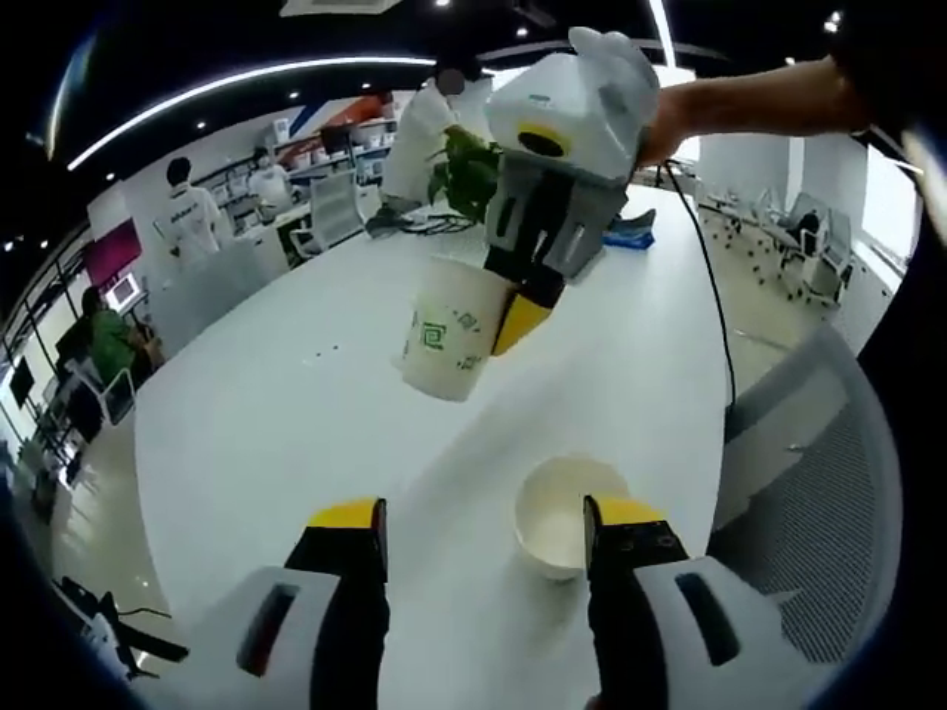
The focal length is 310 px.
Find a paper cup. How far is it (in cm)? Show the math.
Pixel: (462, 302)
Edge pixels: (432, 396), (472, 266)
Size in pixels = √((472 - 432)² + (396 - 266)²) = 136 px
Actual size ≈ 8.5 cm
Depth = focal length × actual size / size in pixels = 310 × 8.5 / 136 = 19.4 cm
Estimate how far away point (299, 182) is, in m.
3.88
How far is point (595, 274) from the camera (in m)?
0.62
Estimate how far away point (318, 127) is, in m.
3.82
